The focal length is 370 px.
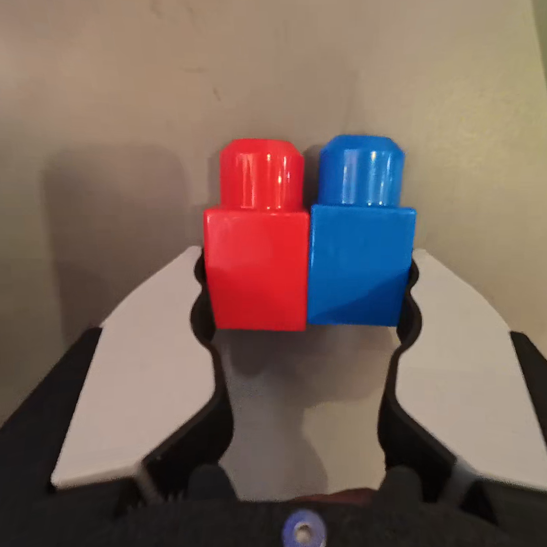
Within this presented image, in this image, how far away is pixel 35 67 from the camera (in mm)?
134

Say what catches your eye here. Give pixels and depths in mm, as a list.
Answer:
- red block (257,267): 113 mm
- blue block (359,267): 111 mm

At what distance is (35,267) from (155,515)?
0.437ft

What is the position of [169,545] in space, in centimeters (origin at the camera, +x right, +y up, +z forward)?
(-1.3, -3.5, 4.9)

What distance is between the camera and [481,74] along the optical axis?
120 mm

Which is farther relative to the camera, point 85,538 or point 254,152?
point 254,152

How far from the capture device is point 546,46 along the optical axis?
115 mm

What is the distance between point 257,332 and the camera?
0.508 ft

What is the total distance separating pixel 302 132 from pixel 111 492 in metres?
0.116

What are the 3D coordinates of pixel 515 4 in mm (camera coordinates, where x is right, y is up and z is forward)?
(79, 87, 113)

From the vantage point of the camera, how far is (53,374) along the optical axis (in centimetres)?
8.2

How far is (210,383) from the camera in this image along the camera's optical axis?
76mm

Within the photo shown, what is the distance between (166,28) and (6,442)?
0.409 ft

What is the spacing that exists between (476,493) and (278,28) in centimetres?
13.8

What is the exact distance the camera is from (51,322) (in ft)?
0.531

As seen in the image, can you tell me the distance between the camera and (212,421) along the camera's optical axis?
0.071 meters
